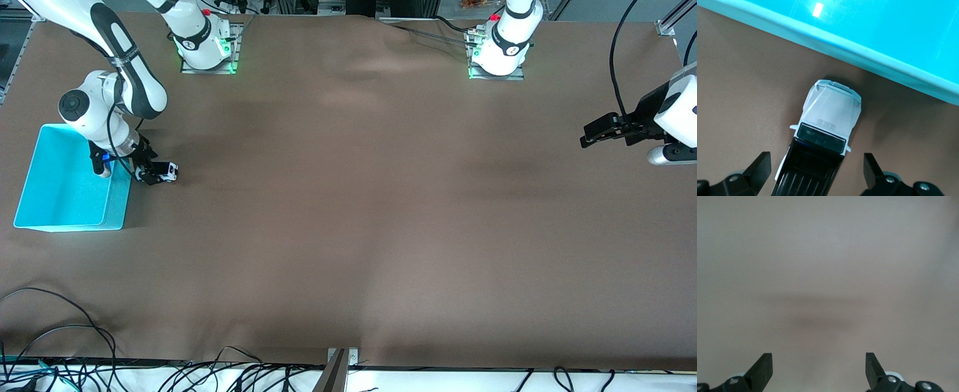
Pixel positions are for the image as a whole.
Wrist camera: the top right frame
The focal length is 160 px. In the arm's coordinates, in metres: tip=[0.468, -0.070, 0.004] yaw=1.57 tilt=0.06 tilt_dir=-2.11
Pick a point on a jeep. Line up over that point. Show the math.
Jeep: at (823, 135)
Spot straight below the gripper: (818, 155)
Offset right in the picture ≈ 0.008 m
Offset up in the picture ≈ 0.032 m
Picture right, in the arm's axes = (cos(yaw), sin(yaw)) = (cos(1.57), sin(1.57)) = (0.001, 1.000)
Picture up, in the arm's axes = (-sin(yaw), cos(yaw)) = (-1.000, 0.001)
Move = offset right · picture right + offset up · picture up = 0.008 · (0.001, 1.000) + 0.032 · (-1.000, 0.001) = (-0.032, 0.008) m
New position = tip + move = (0.468, -0.070) + (-0.032, 0.008) = (0.436, -0.062) m
Length of the move = √((-0.032)² + 0.008²) = 0.033 m
Lined up before the move (within 0.02 m)? 0.033 ≥ 0.02, so no
